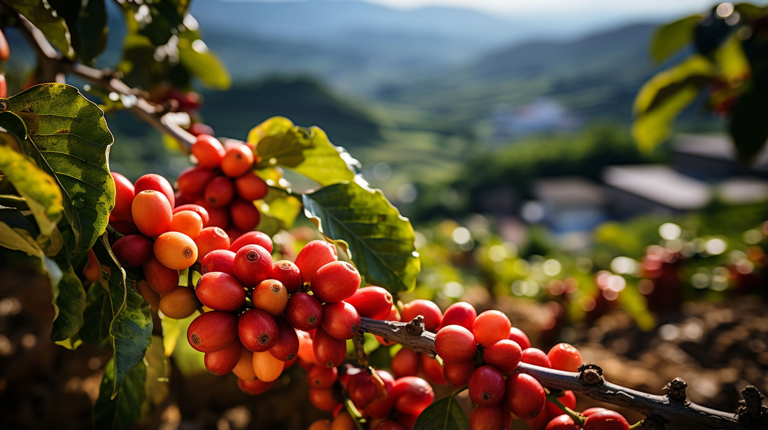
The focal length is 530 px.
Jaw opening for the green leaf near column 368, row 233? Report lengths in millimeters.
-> 23 mm.
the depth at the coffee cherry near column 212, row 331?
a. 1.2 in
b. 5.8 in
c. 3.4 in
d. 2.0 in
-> b. 5.8 in
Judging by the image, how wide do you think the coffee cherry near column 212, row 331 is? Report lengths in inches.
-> 0.6 in.
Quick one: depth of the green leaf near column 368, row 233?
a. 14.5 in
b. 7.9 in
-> b. 7.9 in
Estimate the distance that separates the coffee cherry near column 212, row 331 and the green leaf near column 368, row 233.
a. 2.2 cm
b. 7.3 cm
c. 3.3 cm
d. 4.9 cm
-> b. 7.3 cm
